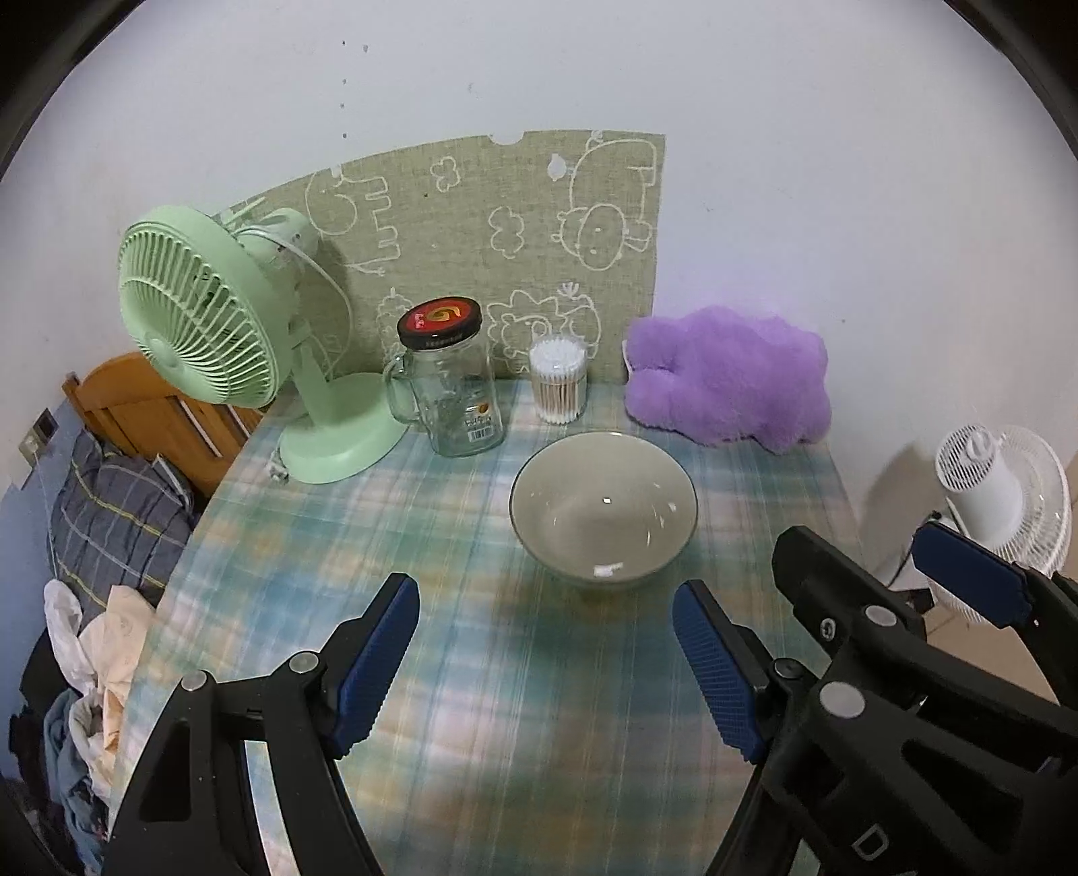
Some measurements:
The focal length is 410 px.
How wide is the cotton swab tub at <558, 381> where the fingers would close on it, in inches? Roughly 2.1 inches.
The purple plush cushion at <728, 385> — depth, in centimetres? The camera is 34.8 centimetres from the purple plush cushion at <728, 385>.
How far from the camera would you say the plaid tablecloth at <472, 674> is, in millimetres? Estimated at 264 millimetres.
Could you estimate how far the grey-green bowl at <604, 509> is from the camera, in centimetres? It's roughly 32.5 centimetres from the lens.
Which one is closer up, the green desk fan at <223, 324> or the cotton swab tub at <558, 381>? Pretty sure it's the green desk fan.
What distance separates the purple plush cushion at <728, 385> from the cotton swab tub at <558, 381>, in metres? approx 0.160 metres
